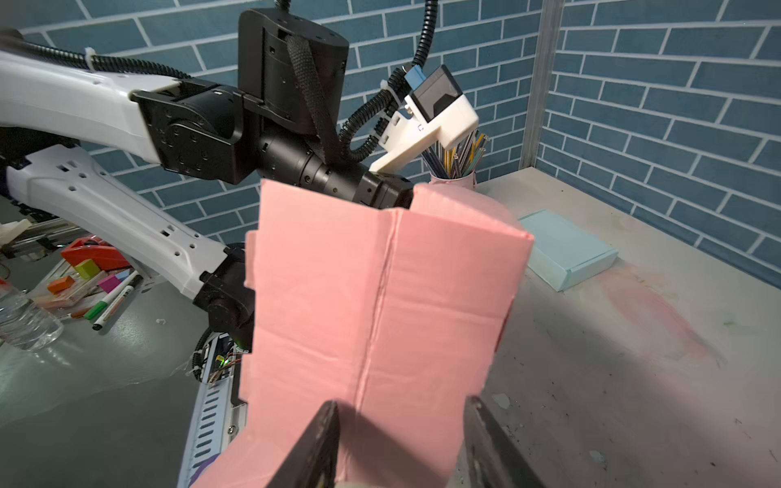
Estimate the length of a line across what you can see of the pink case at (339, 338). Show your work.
Physical size ~ 8.4 cm
Endpoints: (255, 321), (488, 370)
Size in pixels = sqrt((488 - 255)**2 + (370 - 321)**2) = 238 px
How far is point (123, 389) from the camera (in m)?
0.424
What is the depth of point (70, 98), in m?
0.211
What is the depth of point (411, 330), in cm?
8.8
